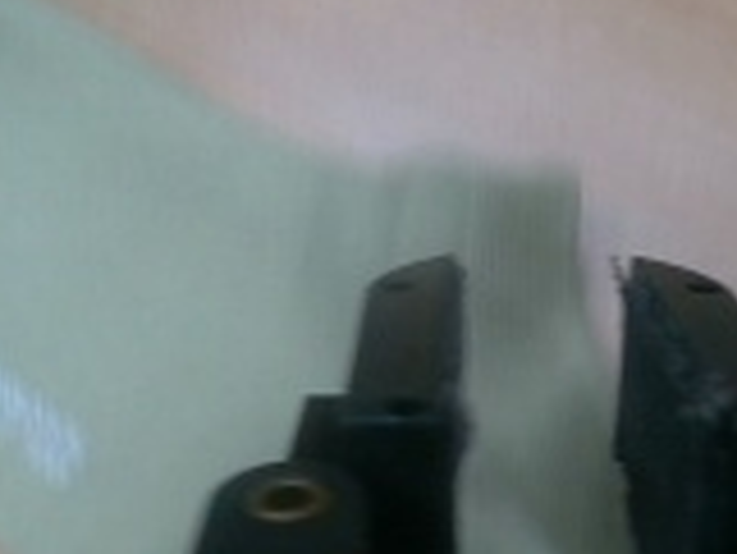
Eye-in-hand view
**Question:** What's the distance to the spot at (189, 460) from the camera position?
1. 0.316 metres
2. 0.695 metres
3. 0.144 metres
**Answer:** 3.

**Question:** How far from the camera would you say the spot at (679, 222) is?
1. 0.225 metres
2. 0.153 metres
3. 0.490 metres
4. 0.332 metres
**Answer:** 2.

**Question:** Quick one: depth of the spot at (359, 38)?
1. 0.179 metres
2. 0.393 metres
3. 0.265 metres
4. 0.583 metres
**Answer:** 1.

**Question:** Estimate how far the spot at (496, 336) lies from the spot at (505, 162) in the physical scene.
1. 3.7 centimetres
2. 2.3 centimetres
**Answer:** 1.

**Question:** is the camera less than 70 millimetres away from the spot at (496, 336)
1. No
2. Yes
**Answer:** 1.

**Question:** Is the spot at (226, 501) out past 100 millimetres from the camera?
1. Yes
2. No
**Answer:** 2.

